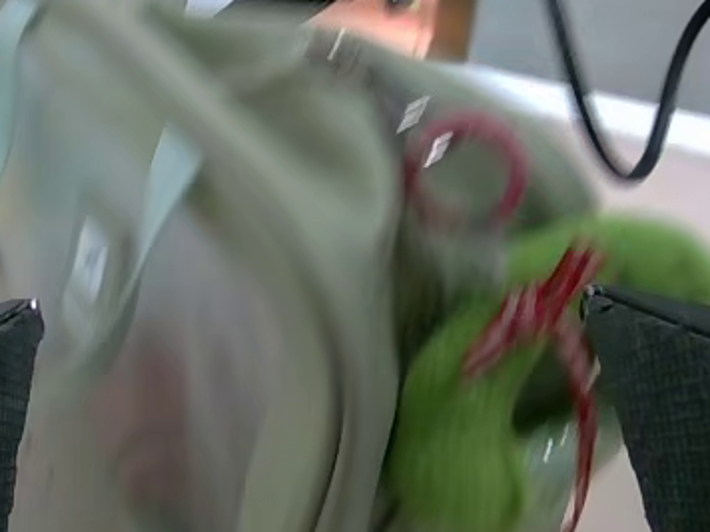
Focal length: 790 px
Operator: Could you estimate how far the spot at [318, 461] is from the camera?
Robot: The camera is 5.6 inches from the spot at [318, 461].
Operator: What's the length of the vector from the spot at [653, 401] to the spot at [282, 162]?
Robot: roughly 3.3 inches
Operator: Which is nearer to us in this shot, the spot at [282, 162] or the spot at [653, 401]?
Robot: The nearer one is the spot at [653, 401].
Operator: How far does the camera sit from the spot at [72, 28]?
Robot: 7.9 inches from the camera.
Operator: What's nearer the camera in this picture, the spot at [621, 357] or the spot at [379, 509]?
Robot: Looks like the spot at [621, 357].
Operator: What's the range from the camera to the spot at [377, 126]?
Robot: It's about 6.5 inches away.
